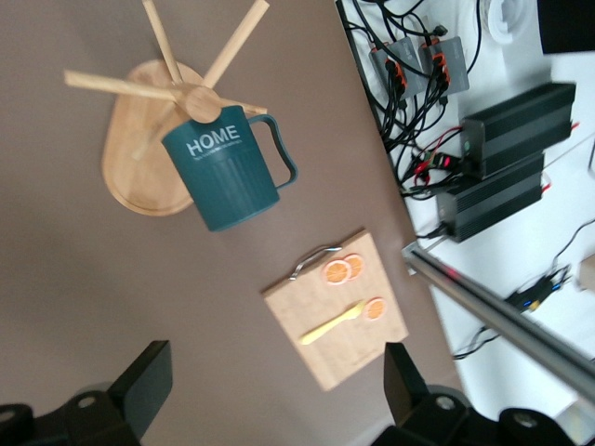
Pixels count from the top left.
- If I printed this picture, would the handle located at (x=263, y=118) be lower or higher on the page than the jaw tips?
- Higher
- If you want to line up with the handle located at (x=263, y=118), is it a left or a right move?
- Left
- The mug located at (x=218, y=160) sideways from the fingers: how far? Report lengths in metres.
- Left by 0.061 metres
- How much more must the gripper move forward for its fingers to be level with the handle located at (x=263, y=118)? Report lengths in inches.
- Roughly 9.6 inches
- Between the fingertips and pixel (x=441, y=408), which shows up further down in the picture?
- Pixel (x=441, y=408)
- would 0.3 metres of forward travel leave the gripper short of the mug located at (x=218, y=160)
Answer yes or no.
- No
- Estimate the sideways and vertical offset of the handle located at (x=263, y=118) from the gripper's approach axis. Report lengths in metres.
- Left by 0.030 metres, up by 0.160 metres
